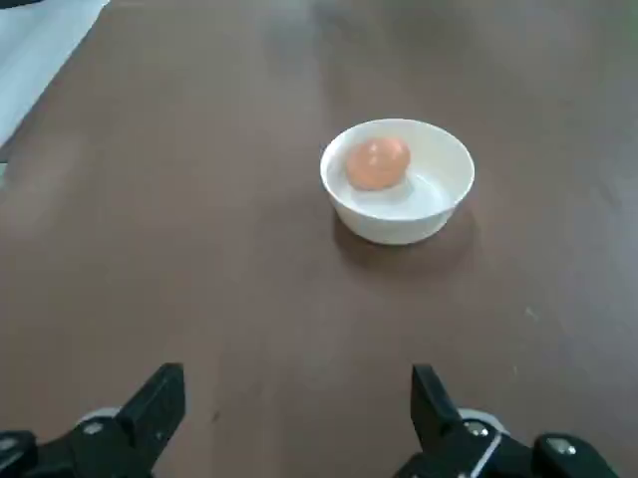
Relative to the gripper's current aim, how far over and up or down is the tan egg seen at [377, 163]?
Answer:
right by 0.054 m and up by 0.097 m
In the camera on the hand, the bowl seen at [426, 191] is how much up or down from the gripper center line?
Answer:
up by 0.073 m
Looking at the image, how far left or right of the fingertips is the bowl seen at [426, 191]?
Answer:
right by 0.098 m
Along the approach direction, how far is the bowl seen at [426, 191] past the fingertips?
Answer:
approx. 0.199 m
